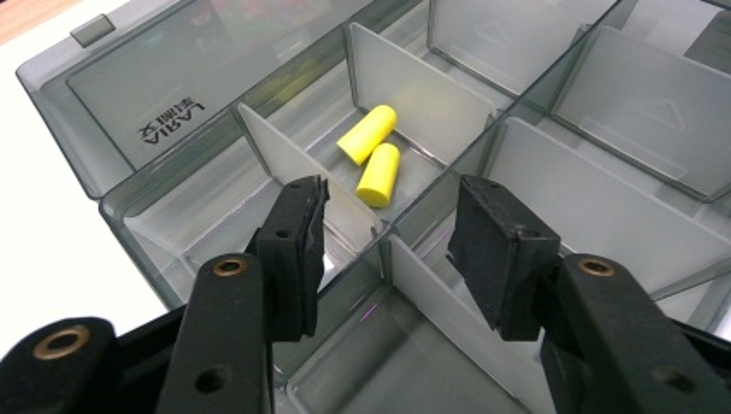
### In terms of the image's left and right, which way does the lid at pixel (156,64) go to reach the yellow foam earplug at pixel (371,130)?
right

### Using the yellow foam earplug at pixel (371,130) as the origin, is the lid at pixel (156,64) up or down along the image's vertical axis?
up

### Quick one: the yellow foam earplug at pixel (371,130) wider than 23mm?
No.

